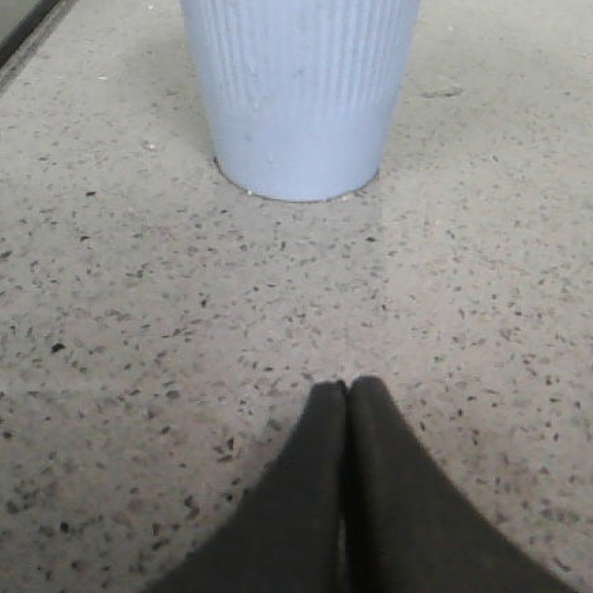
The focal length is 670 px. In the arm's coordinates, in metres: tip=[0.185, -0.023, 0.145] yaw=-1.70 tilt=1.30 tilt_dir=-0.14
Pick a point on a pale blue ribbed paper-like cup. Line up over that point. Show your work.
Pale blue ribbed paper-like cup: at (299, 15)
Where the gripper would land: (357, 518)
Offset right in the picture: about -0.012 m
Offset up in the picture: about 0.095 m
Picture right, in the arm's axes = (cos(yaw), sin(yaw)) = (cos(-1.70), sin(-1.70)) = (-0.129, -0.992)
Picture up, in the arm's axes = (-sin(yaw), cos(yaw)) = (0.992, -0.129)
Move = offset right * picture right + offset up * picture up = -0.012 * (-0.129, -0.992) + 0.095 * (0.992, -0.129) = (0.096, 0.000) m
Target = tip + move = (0.185, -0.023) + (0.096, 0.000) = (0.281, -0.023) m
Length of the move = sqrt(0.096^2 + 0.000^2) = 0.096 m
Lined up to begin with (within 0.02 m)? 0.096 >= 0.02, so no
